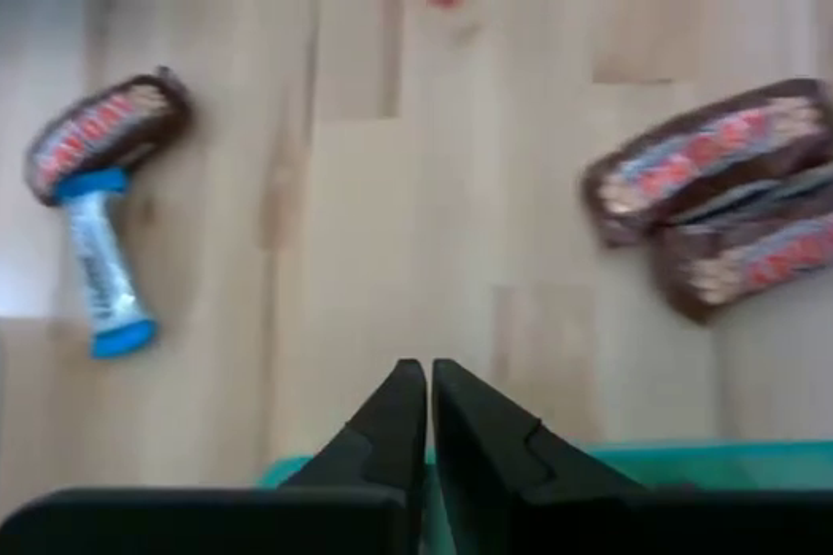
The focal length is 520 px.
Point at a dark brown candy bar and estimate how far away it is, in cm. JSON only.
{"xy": [767, 132], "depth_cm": 19.3}
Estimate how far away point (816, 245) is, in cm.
18.0
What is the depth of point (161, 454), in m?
0.24
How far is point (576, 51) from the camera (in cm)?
23.4
